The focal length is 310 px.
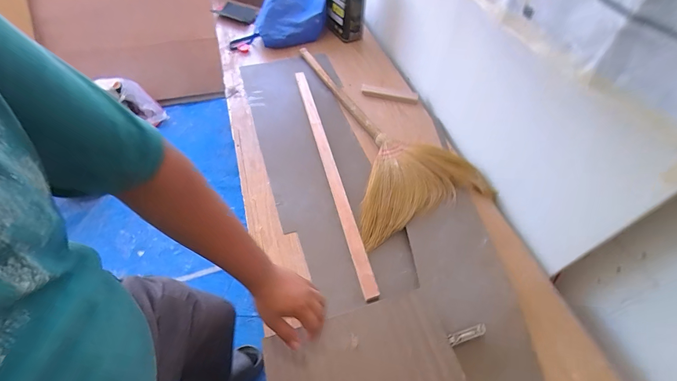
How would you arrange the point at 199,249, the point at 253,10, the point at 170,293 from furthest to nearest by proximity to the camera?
the point at 253,10
the point at 170,293
the point at 199,249

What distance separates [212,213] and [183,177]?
63 millimetres

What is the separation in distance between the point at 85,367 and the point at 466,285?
60.0cm

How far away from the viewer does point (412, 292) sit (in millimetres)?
622

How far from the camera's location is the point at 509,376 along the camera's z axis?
0.548 m

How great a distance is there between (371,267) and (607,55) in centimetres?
54.1

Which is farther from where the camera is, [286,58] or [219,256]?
[286,58]

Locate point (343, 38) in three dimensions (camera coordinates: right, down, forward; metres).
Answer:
(0.022, -0.615, 1.273)

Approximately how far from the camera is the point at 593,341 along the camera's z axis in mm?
603

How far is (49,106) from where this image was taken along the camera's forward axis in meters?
0.246

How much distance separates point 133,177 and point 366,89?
0.864 metres

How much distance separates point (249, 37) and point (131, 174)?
1.130 m

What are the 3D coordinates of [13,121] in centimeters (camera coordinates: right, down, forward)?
(-22.0, -4.7, 21.3)

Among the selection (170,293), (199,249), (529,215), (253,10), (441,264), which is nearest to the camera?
(199,249)

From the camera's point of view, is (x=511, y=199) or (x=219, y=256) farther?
(x=511, y=199)

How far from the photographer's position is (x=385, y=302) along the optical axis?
2.001 ft

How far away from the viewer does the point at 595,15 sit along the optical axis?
500mm

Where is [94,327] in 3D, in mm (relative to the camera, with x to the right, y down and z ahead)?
(-183, 103, 236)

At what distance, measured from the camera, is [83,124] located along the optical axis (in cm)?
27.3

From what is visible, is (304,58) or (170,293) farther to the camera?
(304,58)

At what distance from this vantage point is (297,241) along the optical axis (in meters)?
0.726

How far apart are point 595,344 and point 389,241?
0.431 metres

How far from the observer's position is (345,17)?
48.02 inches
